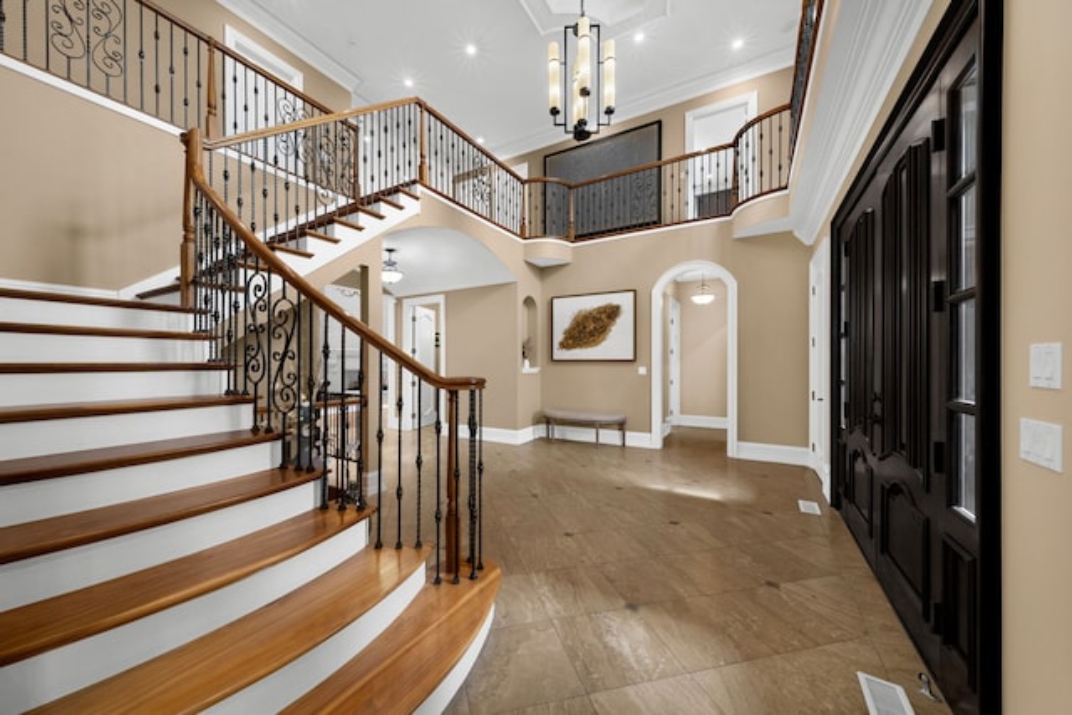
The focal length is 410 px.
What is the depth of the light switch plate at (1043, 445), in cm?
100.7
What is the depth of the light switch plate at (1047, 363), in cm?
99.7
